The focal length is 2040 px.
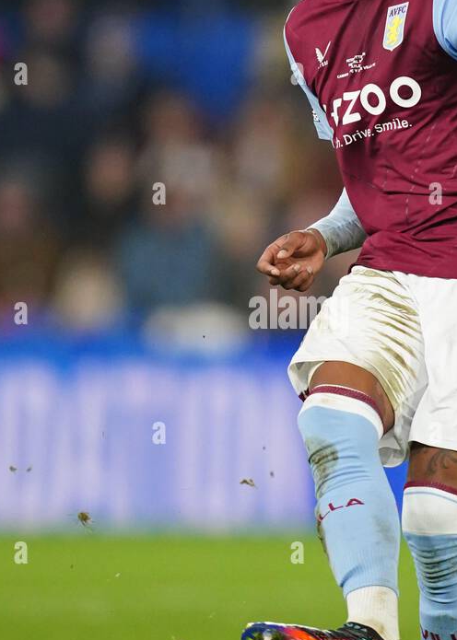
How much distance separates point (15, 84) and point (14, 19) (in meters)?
1.20

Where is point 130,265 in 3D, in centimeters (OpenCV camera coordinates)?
(-67, -37, 1410)

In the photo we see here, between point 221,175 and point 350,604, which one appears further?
point 221,175

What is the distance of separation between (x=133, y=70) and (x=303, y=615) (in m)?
7.43

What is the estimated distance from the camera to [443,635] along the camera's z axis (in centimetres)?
484

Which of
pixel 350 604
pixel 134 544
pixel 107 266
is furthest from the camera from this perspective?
pixel 107 266

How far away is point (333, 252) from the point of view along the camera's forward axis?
5.42 m

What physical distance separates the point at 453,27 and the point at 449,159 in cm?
35

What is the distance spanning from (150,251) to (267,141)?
1.33m

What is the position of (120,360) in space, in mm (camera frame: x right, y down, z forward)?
(-681, 255, 12880)

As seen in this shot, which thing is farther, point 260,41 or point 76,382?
point 260,41

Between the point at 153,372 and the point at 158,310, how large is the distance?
3.74ft

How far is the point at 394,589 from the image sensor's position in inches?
179

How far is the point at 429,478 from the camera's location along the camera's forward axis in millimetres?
4715

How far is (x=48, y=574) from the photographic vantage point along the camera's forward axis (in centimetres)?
1122

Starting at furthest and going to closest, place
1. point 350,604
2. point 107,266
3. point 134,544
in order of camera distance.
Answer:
point 107,266 → point 134,544 → point 350,604

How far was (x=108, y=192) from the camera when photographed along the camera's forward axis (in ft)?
47.5

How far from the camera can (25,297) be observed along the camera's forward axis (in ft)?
47.0

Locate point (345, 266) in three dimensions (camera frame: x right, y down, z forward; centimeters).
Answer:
(81, -37, 1398)

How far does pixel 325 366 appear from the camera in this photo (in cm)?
483

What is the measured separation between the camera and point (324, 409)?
15.4 feet

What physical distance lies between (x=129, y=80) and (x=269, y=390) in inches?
140

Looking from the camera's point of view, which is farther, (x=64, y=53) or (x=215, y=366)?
(x=64, y=53)
